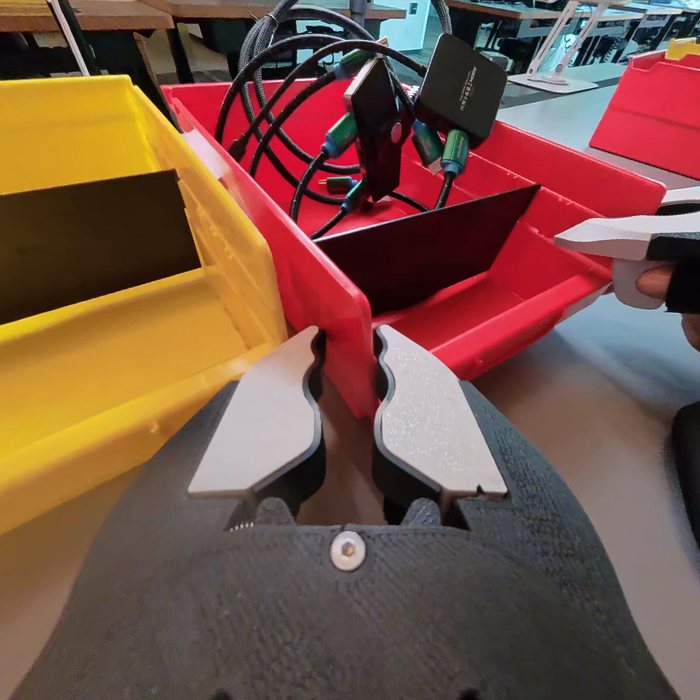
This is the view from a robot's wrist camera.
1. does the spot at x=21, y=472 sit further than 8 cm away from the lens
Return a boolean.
True
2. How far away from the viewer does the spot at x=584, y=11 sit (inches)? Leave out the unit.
93.3
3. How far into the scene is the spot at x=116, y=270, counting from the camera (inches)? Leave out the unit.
8.5
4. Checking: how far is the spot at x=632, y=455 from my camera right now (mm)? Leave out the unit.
177
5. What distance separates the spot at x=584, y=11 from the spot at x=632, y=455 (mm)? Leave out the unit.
3947
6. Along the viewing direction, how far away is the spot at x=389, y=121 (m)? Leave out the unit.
0.212
